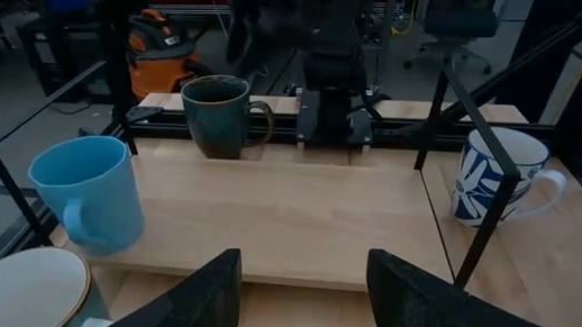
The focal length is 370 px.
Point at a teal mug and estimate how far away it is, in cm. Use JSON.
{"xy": [219, 106], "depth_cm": 50.0}
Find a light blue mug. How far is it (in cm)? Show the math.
Position in the image: (107, 207)
Edges: (72, 139), (101, 254)
Apparent size = √((101 - 72)² + (254 - 139)²) = 119 px
Real size ≈ 11.9 cm
Distance = focal length × real size / apparent size = 370 × 11.9 / 119 = 37.0 cm
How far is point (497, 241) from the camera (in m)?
0.445
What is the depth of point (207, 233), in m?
0.401
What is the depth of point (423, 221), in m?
0.408
